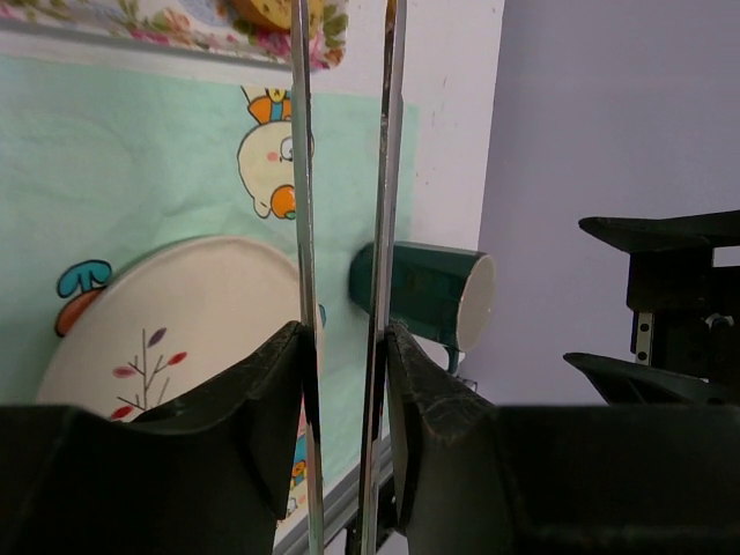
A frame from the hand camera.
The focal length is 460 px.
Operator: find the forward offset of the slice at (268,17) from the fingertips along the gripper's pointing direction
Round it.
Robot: 8 inches
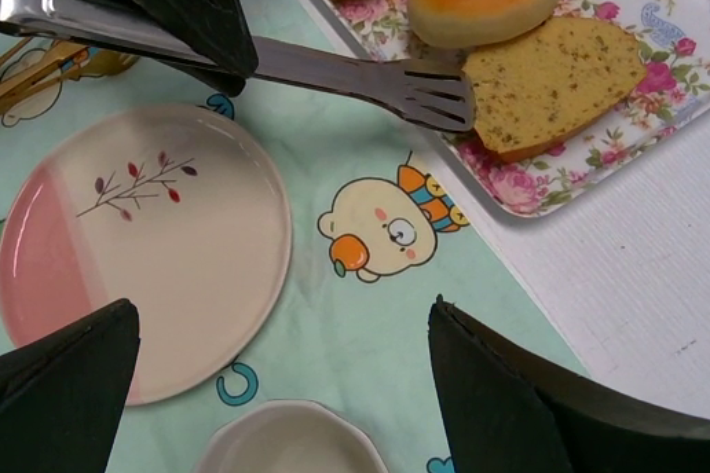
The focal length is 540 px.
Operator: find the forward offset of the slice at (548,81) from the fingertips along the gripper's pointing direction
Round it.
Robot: 8 inches
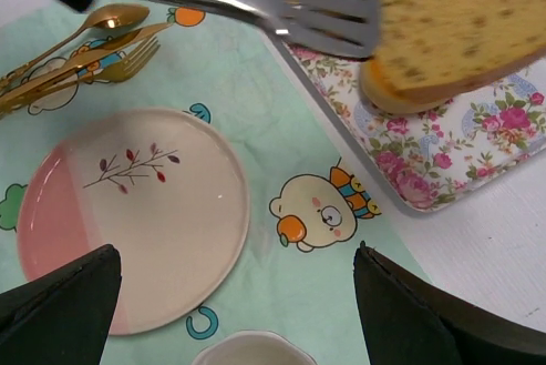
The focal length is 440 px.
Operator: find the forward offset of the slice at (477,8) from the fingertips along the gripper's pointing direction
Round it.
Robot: 5 inches
